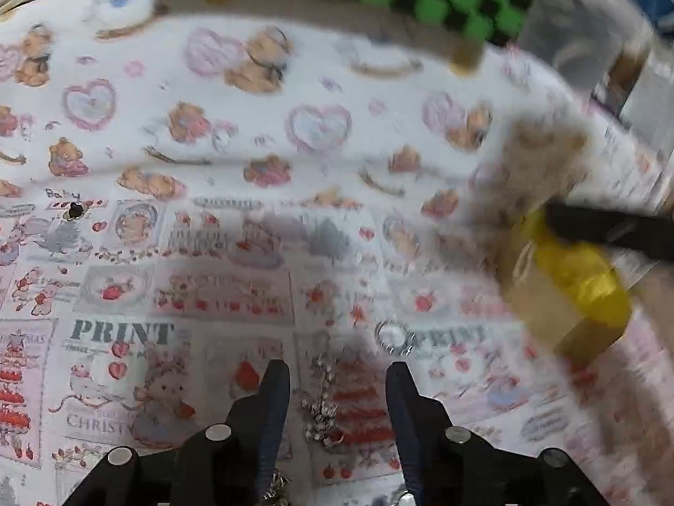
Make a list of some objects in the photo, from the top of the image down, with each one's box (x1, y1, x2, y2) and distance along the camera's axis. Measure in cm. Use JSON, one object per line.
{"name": "yellow plastic bag", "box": [497, 211, 631, 368], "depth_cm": 17.3}
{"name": "silver ring", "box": [375, 319, 417, 357], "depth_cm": 17.3}
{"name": "silver jewelry cluster", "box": [301, 353, 344, 449], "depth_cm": 13.5}

